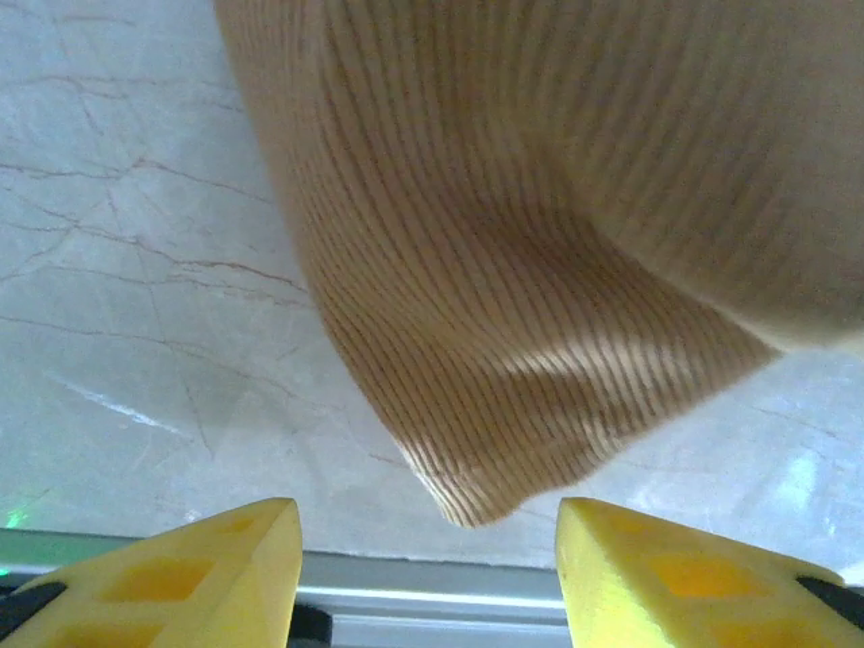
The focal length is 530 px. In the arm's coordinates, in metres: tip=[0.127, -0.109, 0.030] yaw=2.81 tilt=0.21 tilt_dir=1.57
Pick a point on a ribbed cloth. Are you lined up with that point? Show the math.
Ribbed cloth: pixel (571, 212)
Spot straight below the gripper: (421, 442)
Error right in the picture ~ 0.019 m
Error up in the picture ~ 0.054 m
Picture right, in the arm's axes = (cos(yaw), sin(yaw)) = (cos(2.81), sin(2.81)) = (-0.946, 0.326)
Picture up, in the arm's axes = (-sin(yaw), cos(yaw)) = (-0.326, -0.946)
Move = error right * picture right + error up * picture up = 0.019 * (-0.946, 0.326) + 0.054 * (-0.326, -0.946) = (-0.036, -0.045) m
Goal = tip + move = (0.127, -0.109) + (-0.036, -0.045) = (0.091, -0.154) m
Distance to move = sqrt((-0.036)**2 + (-0.045)**2) = 0.058 m
Lined up (within 0.02 m)? 0.058 >= 0.02, so no
